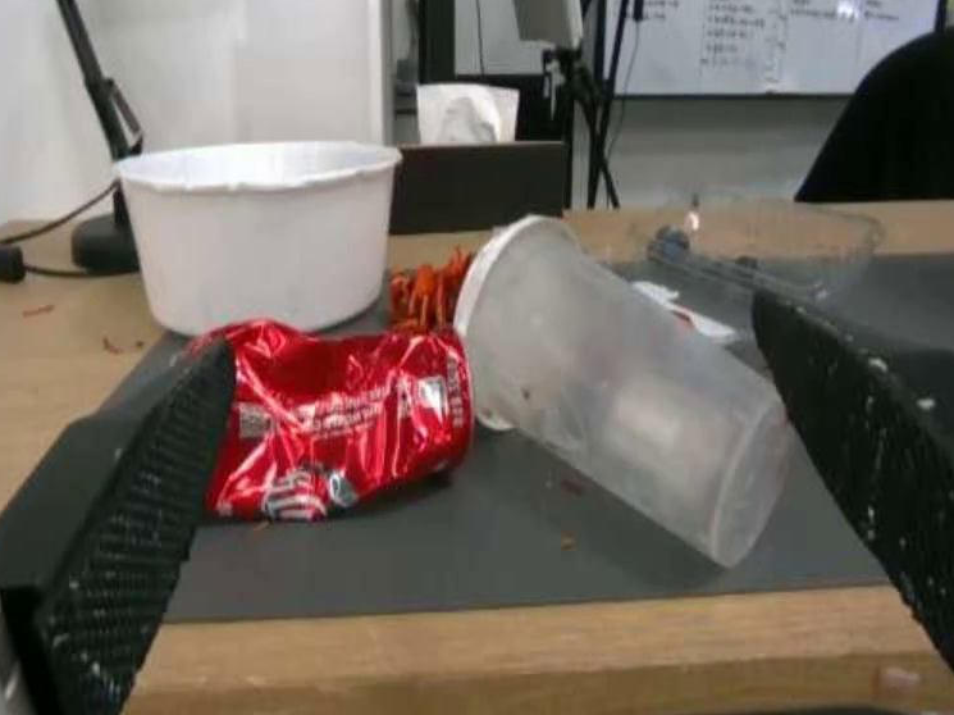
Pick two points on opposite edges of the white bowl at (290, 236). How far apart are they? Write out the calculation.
Real size ≈ 18.0 cm
Opposite edges: (136, 241), (387, 233)
Apparent size = √((387 - 136)² + (241 - 233)²) = 251 px
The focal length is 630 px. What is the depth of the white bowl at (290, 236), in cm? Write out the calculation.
Distance = focal length · real size / apparent size = 630 · 18.0 / 251 = 45.2 cm
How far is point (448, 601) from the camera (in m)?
0.23
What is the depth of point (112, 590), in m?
0.08
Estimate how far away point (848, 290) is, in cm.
51.3
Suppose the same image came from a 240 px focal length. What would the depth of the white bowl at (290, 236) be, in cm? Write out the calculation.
Distance = focal length · real size / apparent size = 240 · 18.0 / 251 = 17.2 cm
